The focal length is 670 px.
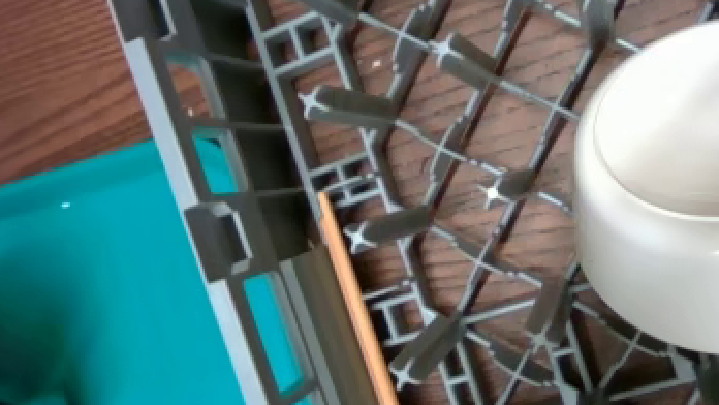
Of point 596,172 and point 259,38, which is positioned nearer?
point 596,172

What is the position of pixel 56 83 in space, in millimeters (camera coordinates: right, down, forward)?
(-168, -67, 408)

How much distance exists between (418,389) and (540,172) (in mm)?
122

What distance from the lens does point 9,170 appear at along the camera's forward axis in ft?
1.392

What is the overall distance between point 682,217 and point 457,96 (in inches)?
6.16

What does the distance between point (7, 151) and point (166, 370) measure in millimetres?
160

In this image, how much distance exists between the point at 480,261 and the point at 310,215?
90mm

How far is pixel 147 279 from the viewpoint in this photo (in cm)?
39.2

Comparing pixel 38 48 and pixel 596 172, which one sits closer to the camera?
pixel 596 172

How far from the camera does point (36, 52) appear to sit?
1.350 feet

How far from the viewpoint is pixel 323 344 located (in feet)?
0.974

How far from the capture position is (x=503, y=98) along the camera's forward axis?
1.024ft

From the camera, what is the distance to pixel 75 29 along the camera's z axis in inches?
15.78

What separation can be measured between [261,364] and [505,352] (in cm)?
11.8

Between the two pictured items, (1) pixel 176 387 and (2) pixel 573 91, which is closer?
(2) pixel 573 91

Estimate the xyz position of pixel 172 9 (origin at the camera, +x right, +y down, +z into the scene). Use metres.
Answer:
(-0.073, -0.077, 0.285)

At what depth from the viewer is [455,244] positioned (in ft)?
1.041

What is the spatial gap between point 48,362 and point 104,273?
0.070 metres

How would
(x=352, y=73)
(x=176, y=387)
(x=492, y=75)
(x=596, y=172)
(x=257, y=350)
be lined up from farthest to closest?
(x=176, y=387) → (x=352, y=73) → (x=492, y=75) → (x=257, y=350) → (x=596, y=172)

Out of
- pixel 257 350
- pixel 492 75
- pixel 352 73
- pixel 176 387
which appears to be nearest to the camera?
pixel 257 350

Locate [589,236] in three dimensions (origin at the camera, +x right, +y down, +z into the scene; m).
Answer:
(0.077, 0.011, 0.214)

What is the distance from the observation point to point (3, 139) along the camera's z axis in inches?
16.70

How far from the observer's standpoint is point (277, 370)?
35.5cm
